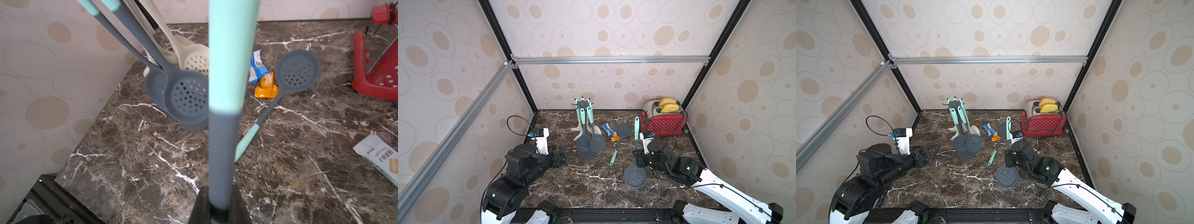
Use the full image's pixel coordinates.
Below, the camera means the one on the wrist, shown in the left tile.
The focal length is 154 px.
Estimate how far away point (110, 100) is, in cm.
60.5
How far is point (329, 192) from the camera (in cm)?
29.2
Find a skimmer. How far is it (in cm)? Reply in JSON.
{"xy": [226, 52], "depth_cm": 4.6}
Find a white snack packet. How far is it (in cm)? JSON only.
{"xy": [387, 161], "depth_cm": 27.7}
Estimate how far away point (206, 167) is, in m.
0.379
